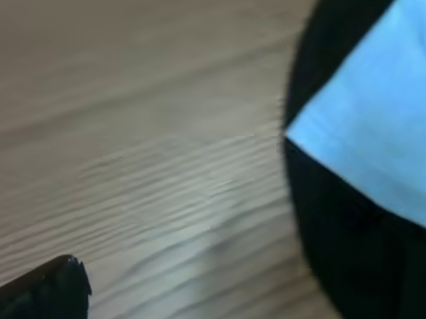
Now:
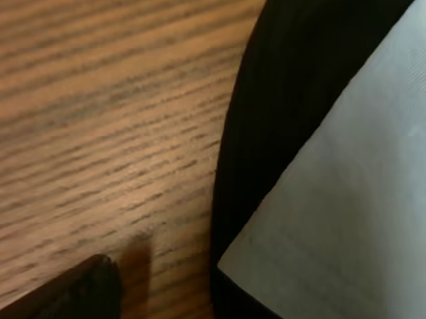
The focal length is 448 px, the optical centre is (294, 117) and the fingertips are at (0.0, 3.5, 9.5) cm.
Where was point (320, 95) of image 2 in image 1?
[334, 60]
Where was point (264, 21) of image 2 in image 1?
[309, 25]
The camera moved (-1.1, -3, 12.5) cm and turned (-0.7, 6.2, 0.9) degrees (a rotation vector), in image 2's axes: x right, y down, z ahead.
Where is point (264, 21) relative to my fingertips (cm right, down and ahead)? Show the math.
Same point in image 1: (309, 25)
Lens distortion: small
Without the rotation = (309, 25) rotated by (0.7, -6.2, -0.9) degrees = (259, 19)
Parallax in x = 259 - 264 = -5 px, too small to triangulate
Estimated depth ≈ 13.1 cm
Right of the camera = (x - centre x) × depth / focal length = (264 - 294) × 13.1 / 448 = -0.9 cm
Down from the camera = (y - centre y) × depth / focal length = (21 - 117) × 13.1 / 448 = -2.8 cm
From the fingertips = (right, down, depth) - fingertips = (-0.9, -2.8, 13.1) - (0.0, 3.5, 9.5) = (-0.9, -6.3, 3.6) cm
Is that point where the fingertips would close? no
